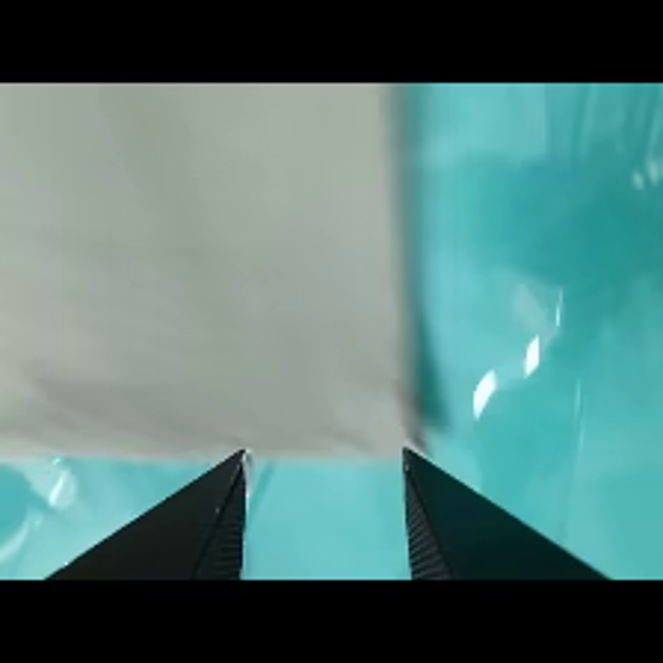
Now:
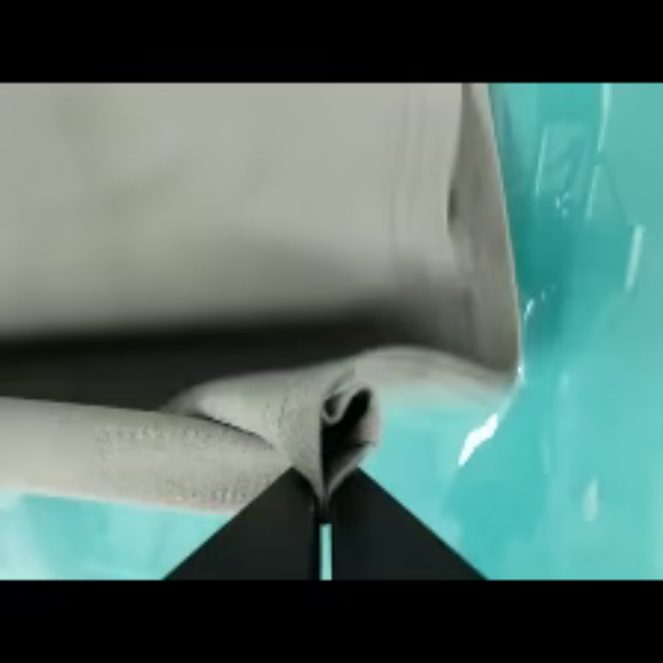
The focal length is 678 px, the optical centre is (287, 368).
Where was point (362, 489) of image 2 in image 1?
on the gripper
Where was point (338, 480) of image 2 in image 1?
on the gripper
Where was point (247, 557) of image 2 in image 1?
on the gripper
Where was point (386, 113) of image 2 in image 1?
out of view
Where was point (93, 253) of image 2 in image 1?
out of view
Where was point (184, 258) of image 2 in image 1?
out of view
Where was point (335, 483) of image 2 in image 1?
on the gripper
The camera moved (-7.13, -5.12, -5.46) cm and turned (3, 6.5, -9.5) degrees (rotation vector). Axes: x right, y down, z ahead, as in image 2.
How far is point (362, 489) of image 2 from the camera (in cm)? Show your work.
Match in image 1: it moves with the camera, so can't triangulate
Depth by eye: about 14.3 cm
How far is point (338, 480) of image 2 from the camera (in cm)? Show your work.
Match in image 1: it moves with the camera, so can't triangulate
Depth by eye: about 14.9 cm
